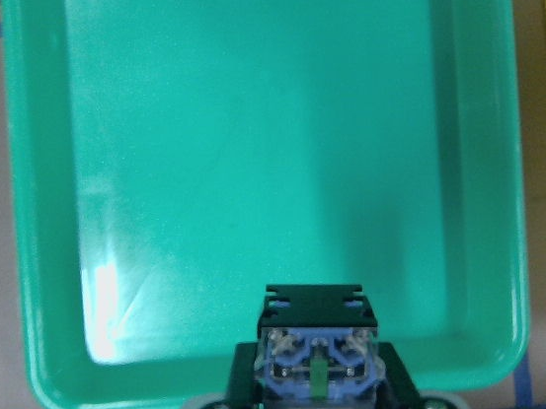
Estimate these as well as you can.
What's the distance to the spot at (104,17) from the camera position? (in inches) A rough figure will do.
10 inches

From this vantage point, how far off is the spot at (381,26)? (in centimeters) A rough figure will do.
25 centimeters

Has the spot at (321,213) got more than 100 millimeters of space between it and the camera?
Yep

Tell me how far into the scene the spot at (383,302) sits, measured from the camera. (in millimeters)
250 millimeters

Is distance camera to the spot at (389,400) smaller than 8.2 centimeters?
Nope

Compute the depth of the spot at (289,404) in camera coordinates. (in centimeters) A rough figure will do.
11 centimeters

